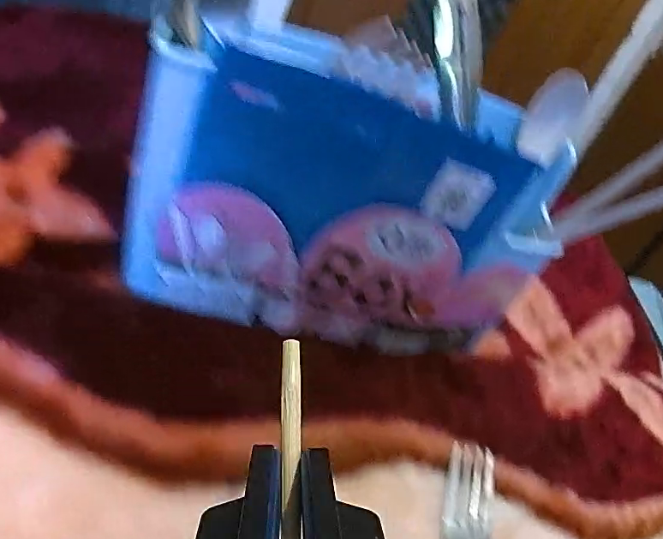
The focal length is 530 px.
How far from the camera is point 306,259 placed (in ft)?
0.661

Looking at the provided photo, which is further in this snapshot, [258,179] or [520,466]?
[520,466]

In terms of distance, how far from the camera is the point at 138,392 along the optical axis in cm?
18.2

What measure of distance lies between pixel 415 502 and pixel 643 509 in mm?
155

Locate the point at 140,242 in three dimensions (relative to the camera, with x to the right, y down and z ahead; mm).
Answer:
(-77, -12, 204)

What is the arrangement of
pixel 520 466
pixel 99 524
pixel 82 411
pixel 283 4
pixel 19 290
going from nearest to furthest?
pixel 99 524 → pixel 82 411 → pixel 19 290 → pixel 520 466 → pixel 283 4

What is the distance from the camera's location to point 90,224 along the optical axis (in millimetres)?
244

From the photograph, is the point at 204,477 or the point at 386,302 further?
the point at 386,302

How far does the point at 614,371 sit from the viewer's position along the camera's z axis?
0.338 meters

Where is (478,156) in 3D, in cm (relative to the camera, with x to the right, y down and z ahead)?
(5.2, -4.0, 17.8)

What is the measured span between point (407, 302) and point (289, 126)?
0.311 ft

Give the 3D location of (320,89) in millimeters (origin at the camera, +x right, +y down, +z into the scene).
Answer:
(-3, -56, 159)

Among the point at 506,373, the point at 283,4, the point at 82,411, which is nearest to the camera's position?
the point at 82,411

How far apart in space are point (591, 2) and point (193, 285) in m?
1.448

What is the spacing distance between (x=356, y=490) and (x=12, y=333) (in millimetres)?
146

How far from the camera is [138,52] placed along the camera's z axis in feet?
1.242

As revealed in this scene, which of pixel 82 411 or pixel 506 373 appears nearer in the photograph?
pixel 82 411

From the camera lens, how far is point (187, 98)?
161 millimetres

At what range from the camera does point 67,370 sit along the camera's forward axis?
17.5 centimetres

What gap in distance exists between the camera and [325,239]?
0.642 ft

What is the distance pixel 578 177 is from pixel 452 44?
125.3 centimetres

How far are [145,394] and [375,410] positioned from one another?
96 mm

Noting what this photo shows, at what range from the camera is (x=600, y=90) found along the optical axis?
132.5 centimetres
